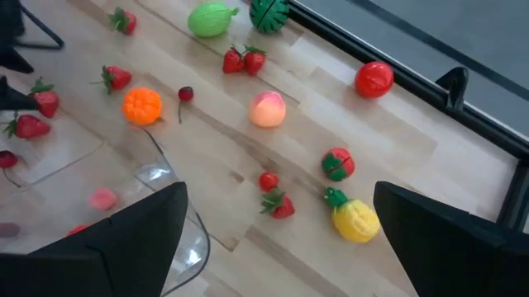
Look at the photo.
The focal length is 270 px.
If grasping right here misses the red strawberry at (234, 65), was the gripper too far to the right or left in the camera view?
right

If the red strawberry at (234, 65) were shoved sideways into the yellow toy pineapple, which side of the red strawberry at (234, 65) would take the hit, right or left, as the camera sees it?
right

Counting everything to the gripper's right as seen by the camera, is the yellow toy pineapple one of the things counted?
yes

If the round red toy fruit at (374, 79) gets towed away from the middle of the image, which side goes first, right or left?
right

